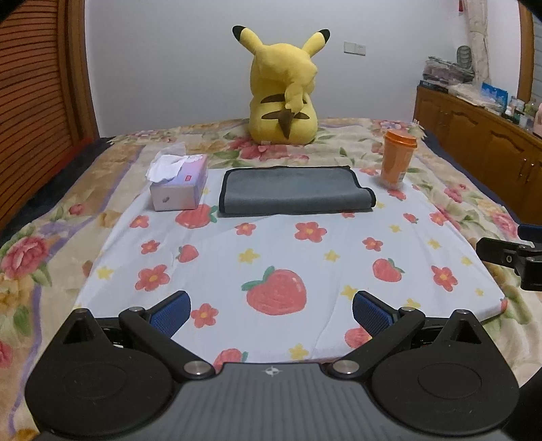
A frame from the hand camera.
Can you tell how far the surface at x=383, y=57 is from the camera (meters)? Leave out the unit.
1.409

depth of the surface at x=376, y=125
Report lengths in meters. Leave out the unit.
1.021

camera to the surface at x=458, y=240 distance pls
Report lengths in meters. Leave out the unit.
0.407

